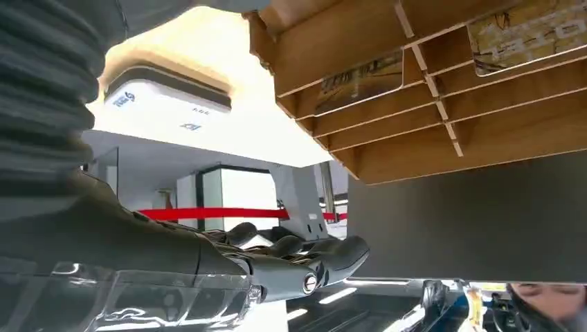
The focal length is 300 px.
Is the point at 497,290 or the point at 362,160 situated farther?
the point at 497,290

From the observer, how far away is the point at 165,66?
0.31 m

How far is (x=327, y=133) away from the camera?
252 mm

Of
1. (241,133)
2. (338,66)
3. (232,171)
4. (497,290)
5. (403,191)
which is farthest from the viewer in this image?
(232,171)

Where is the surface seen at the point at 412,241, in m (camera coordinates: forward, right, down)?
(0.329, 0.131, 0.081)

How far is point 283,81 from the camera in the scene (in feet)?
0.73

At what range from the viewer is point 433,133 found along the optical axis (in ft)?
0.89

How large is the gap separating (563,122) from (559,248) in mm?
108

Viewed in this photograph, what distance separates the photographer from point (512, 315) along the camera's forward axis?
171.8 cm

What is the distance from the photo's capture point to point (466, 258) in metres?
0.29

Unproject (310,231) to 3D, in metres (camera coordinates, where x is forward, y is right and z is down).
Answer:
(1.599, 0.088, 0.335)

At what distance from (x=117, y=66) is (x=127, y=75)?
0.056ft

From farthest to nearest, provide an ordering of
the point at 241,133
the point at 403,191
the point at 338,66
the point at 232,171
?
the point at 232,171, the point at 241,133, the point at 403,191, the point at 338,66

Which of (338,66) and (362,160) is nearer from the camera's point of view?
(338,66)

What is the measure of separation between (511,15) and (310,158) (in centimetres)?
62.4

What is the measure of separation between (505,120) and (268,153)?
48.7 cm

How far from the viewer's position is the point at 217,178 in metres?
3.80

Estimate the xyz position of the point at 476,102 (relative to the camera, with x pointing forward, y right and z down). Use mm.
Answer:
(207, 127, -46)

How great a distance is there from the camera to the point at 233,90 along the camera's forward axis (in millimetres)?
362

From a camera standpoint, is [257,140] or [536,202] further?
[257,140]

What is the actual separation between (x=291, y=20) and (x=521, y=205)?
10.28 inches

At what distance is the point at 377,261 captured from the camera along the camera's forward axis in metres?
0.35

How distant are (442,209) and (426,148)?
0.08 meters
